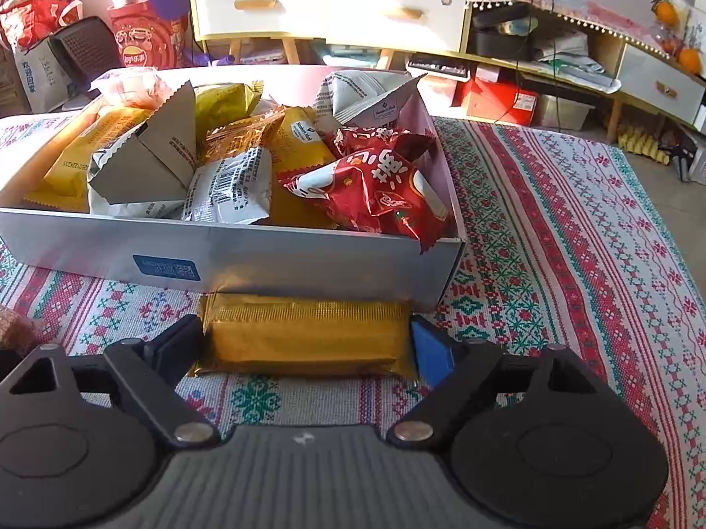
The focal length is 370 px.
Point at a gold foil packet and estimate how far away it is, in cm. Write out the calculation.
Pixel: (306, 337)
Edge pixels: (304, 376), (306, 299)
Apparent size = √((306 - 304)² + (376 - 299)²) = 77 px
Real size ≈ 3.1 cm
Depth = focal length · real size / apparent size = 370 · 3.1 / 77 = 14.9 cm
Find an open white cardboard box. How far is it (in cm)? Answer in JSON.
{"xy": [256, 257], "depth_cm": 14.8}
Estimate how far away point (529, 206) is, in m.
0.219
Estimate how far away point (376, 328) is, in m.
0.140
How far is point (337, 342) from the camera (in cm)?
13.8
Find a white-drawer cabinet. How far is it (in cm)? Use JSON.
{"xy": [314, 7], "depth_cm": 86.5}
